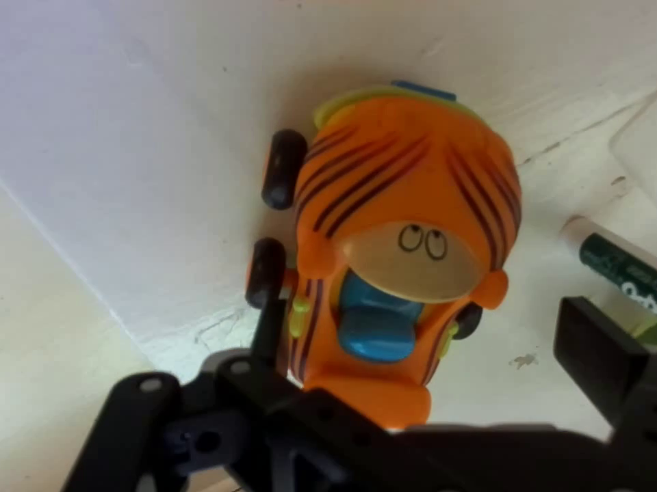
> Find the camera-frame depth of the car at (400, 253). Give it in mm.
149 mm.
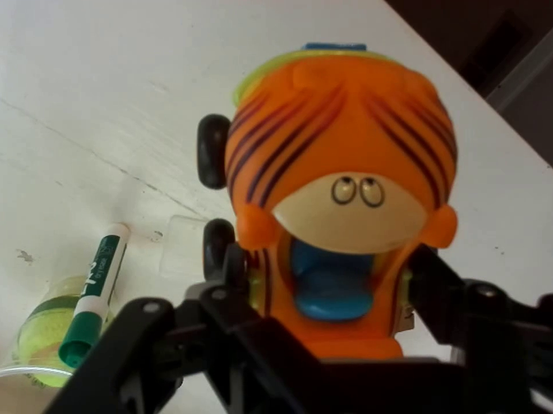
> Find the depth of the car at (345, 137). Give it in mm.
124 mm.
